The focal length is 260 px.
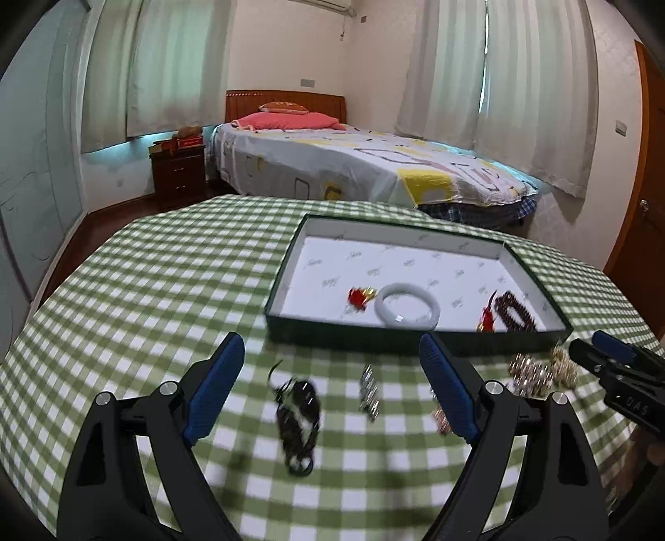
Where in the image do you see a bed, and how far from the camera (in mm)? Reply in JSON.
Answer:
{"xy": [353, 166], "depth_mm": 649}

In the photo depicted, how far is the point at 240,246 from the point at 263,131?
1.567 meters

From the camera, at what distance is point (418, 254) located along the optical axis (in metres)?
0.360

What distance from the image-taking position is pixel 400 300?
0.271 meters

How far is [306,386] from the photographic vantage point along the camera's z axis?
0.165 metres

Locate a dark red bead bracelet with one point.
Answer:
(517, 312)

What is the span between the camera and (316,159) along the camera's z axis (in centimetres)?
77.4

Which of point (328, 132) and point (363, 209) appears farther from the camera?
point (328, 132)

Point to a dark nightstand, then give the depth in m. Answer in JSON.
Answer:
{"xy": [178, 174], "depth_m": 1.652}

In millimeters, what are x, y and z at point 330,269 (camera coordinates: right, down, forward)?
(-3, 2, 308)

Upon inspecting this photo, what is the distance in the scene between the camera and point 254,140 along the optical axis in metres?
1.201

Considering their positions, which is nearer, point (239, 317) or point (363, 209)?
point (239, 317)

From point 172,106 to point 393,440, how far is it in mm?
2472

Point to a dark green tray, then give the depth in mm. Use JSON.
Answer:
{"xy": [361, 333], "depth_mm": 193}

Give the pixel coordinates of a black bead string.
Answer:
(298, 420)

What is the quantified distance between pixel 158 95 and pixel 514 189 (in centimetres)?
265.0

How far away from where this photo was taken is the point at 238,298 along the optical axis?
9.97 inches

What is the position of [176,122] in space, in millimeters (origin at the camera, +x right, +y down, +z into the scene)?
(-1346, -1250, 1628)

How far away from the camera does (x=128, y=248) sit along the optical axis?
0.313 metres

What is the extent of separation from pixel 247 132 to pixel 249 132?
3.1cm

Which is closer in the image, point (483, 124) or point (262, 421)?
point (262, 421)

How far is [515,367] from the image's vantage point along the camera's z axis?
18.5 cm

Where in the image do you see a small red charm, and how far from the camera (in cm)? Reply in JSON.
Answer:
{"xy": [360, 296], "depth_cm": 25.6}
